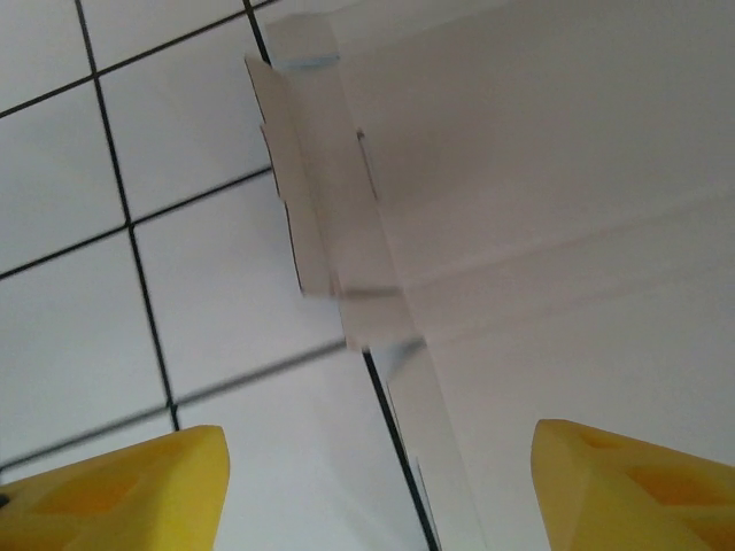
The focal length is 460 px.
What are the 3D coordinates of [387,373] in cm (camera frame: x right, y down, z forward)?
(0.9, 4.3, 21.1)

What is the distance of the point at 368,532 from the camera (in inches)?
7.82

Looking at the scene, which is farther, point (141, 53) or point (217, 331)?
point (141, 53)

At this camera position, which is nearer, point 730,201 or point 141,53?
point 730,201

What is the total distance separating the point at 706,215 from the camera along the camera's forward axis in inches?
8.04

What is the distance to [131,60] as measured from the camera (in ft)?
0.88

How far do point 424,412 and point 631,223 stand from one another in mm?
129

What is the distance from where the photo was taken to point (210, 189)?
0.24 metres

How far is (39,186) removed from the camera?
0.845ft

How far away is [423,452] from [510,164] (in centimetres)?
14.2

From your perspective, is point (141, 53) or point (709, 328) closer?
point (709, 328)

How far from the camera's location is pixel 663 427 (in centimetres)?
19.0

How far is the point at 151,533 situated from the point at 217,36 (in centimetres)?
27.0

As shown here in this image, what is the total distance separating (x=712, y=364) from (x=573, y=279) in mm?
66

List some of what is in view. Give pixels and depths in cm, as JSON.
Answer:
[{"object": "paper box", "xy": [551, 173], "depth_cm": 21.8}]

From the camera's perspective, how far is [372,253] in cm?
22.3

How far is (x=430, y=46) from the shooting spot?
0.24 meters

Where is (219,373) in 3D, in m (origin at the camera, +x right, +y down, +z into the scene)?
(-0.072, 0.046, 0.222)
